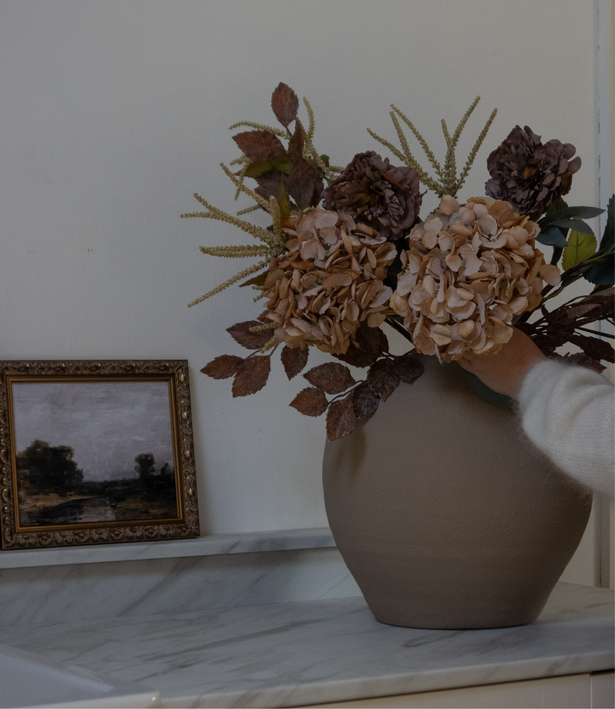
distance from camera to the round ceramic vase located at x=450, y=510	3.9 feet
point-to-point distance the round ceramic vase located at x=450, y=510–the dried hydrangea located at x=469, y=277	0.8 feet
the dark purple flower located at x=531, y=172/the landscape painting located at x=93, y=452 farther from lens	the landscape painting
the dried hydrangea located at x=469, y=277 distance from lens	3.7 feet
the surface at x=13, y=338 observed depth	4.7 feet
